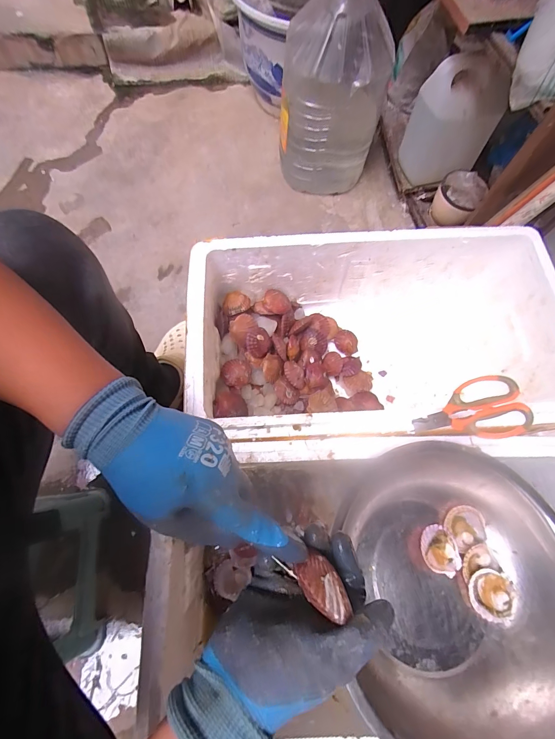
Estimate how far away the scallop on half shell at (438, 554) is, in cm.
54.0
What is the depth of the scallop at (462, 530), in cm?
56.4
